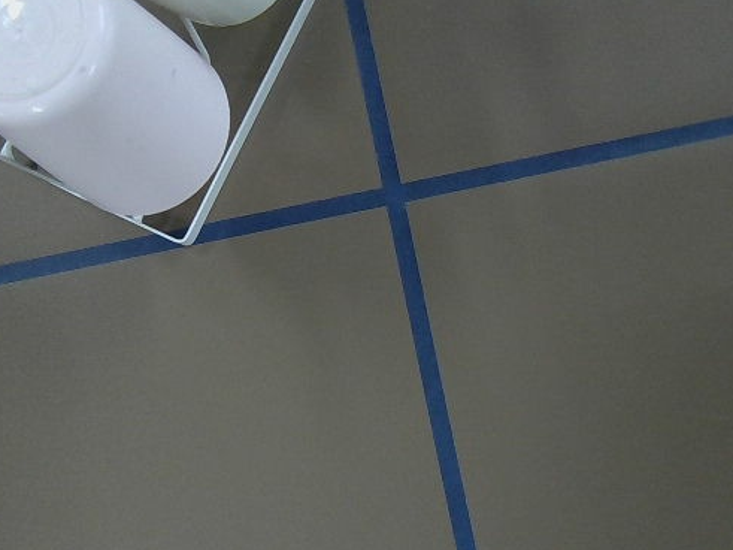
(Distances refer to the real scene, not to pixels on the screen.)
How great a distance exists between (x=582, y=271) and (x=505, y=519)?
5.32 inches

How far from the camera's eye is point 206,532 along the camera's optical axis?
0.359m

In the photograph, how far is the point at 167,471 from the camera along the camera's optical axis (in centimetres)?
36.1

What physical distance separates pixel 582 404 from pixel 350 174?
17.1cm

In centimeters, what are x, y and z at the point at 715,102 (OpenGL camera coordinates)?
(18.4, 9.1, -36.9)

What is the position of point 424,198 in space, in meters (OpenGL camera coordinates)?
(0.031, 0.041, -0.369)

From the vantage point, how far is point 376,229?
1.208 feet

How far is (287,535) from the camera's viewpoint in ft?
1.174

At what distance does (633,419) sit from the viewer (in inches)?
14.13

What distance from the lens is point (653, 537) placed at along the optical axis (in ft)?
1.164

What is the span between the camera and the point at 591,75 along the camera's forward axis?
1.220 ft

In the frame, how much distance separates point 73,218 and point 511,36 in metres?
0.253

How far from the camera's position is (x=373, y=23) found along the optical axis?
14.79 inches

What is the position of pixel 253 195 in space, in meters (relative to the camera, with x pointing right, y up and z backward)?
(-0.060, 0.042, -0.371)

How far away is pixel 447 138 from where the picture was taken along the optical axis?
0.371 m

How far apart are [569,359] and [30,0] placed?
286 mm

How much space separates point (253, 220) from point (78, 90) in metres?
0.164

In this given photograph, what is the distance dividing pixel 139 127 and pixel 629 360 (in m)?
0.265
